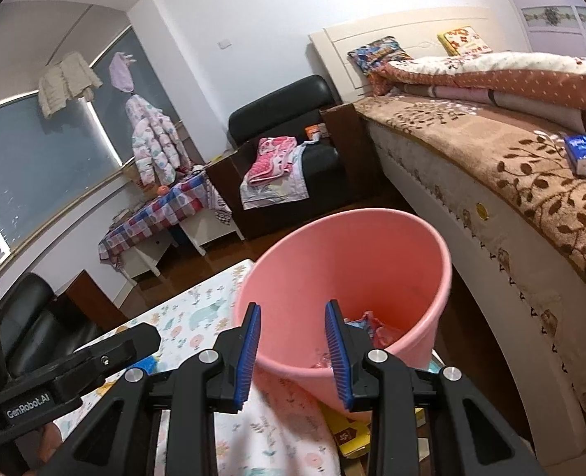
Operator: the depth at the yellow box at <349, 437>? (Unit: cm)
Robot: 28 centimetres
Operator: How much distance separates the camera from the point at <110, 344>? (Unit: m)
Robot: 0.10 metres
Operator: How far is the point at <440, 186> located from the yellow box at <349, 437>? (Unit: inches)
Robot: 24 inches
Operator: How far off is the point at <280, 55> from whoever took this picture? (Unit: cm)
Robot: 158 centimetres
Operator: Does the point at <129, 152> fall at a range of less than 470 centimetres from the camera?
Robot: yes
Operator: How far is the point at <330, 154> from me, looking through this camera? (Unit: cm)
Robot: 128 centimetres
